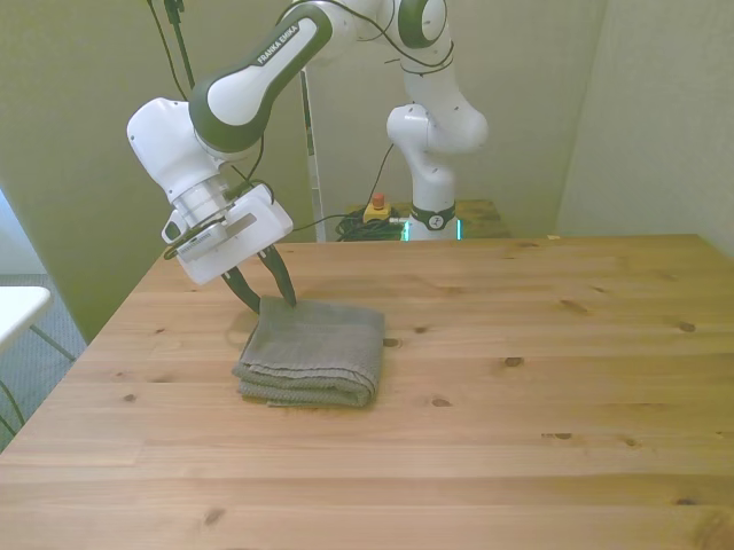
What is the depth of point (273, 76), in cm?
59.7
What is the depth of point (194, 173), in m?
0.63
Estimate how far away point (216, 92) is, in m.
0.56
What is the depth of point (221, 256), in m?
0.69
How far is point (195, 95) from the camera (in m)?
0.56
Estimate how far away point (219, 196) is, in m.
0.65
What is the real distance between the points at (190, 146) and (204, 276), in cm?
20.0
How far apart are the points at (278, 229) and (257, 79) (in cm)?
19.7
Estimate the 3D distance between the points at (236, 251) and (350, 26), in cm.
39.1
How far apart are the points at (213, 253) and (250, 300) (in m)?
0.09
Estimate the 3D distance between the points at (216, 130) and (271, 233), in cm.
15.4
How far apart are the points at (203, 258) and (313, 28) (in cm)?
37.1
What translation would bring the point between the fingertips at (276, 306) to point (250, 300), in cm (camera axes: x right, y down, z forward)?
-4.3, -0.9, 0.3
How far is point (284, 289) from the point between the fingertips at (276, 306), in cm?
4.7
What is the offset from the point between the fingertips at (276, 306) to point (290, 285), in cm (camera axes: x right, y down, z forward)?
2.6, -3.3, -2.3
